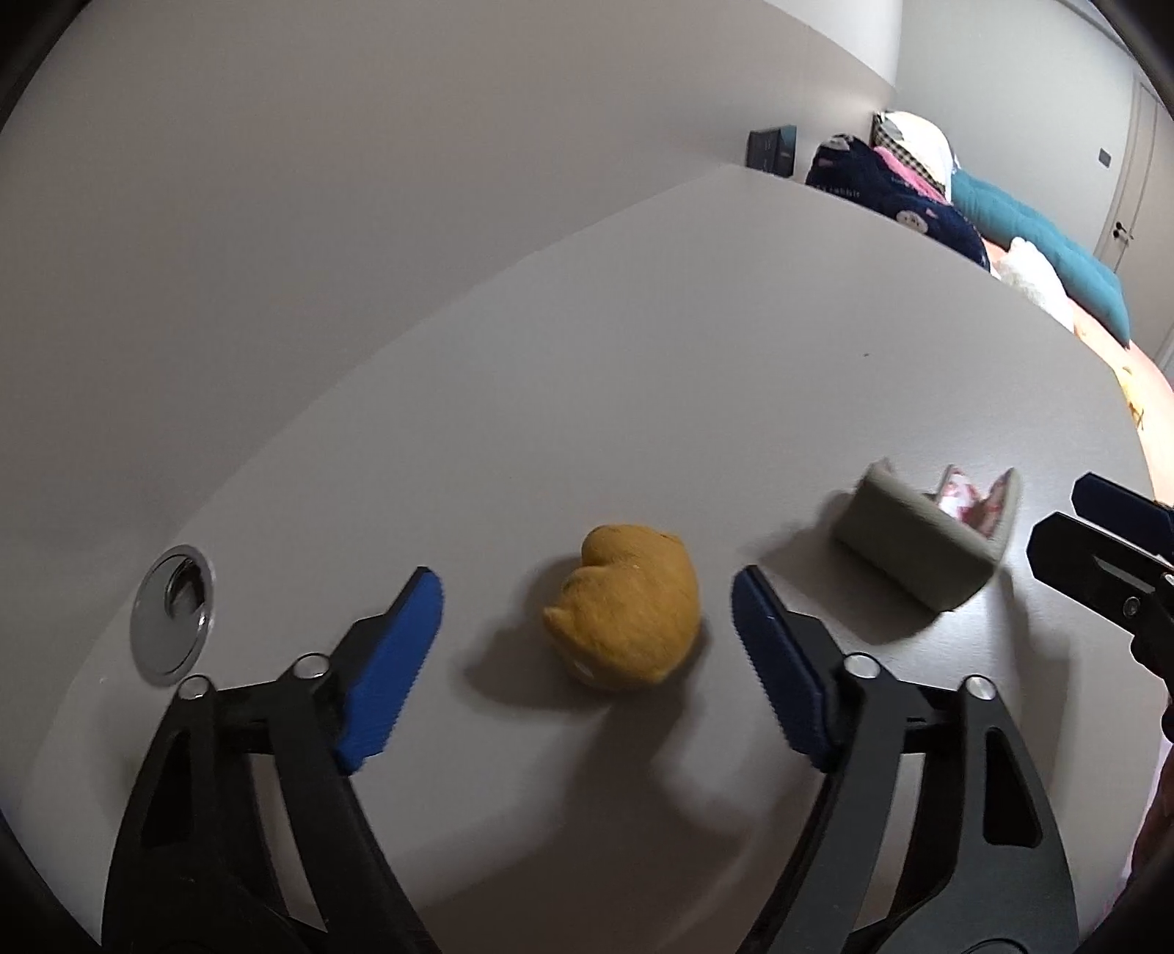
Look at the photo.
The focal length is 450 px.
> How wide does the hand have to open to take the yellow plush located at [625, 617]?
approximately 1.3 inches
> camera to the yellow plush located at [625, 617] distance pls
approximately 3.8 inches
